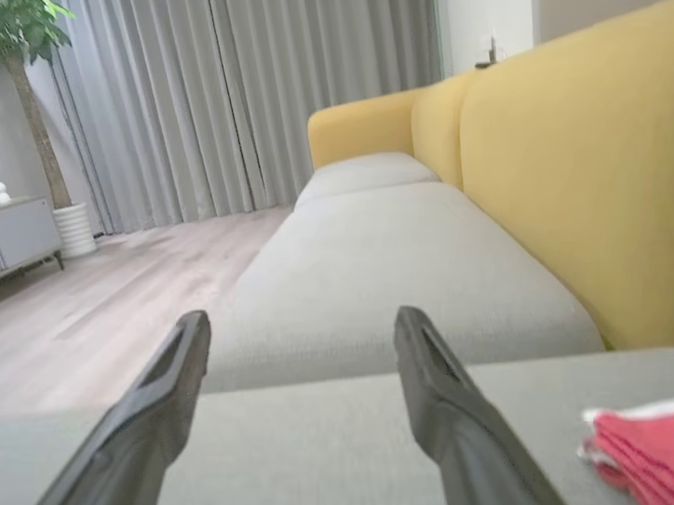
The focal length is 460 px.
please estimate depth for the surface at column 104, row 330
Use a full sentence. The camera sees the surface at column 104, row 330 at a depth of 1.67 m.
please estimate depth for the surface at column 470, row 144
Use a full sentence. The camera sees the surface at column 470, row 144 at a depth of 1.40 m.
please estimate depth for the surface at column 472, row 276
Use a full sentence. The camera sees the surface at column 472, row 276 at a depth of 0.68 m.
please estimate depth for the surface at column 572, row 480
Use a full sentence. The camera sees the surface at column 572, row 480 at a depth of 0.27 m.
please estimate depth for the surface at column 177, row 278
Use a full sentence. The camera sees the surface at column 177, row 278 at a depth of 2.19 m.
